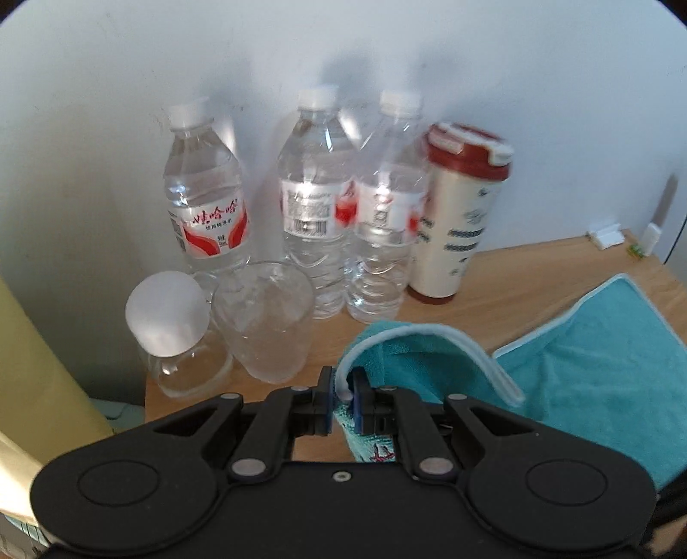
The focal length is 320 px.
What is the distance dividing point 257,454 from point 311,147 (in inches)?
8.89

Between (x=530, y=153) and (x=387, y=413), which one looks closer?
(x=387, y=413)

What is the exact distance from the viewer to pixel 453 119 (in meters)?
0.311

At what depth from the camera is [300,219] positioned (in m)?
0.266

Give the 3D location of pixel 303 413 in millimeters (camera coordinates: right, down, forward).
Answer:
(-13, 39, 94)

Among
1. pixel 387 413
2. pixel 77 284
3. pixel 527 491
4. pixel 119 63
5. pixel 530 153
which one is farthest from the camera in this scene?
pixel 530 153

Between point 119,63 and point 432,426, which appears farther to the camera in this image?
point 119,63

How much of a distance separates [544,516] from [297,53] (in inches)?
12.41

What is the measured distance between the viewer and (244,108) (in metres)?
0.247

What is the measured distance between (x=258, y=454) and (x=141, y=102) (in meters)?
0.291

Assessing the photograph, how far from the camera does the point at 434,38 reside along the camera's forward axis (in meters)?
0.242

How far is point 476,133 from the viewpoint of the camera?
0.903 ft

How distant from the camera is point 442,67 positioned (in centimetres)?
26.7

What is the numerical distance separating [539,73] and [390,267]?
318mm

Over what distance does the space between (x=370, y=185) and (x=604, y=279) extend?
48.2 cm

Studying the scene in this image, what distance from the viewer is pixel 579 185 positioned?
43.8cm

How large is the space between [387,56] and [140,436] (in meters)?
0.325

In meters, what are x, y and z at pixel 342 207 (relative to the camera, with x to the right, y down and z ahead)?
(-0.002, -0.063, 0.260)

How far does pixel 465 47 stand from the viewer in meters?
0.254

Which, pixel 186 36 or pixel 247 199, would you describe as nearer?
pixel 186 36

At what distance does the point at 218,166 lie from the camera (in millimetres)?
226

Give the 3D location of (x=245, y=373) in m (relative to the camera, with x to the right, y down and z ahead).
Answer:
(-0.097, 0.086, 0.295)

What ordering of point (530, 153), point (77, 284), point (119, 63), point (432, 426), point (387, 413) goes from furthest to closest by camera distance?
point (530, 153) → point (77, 284) → point (119, 63) → point (387, 413) → point (432, 426)
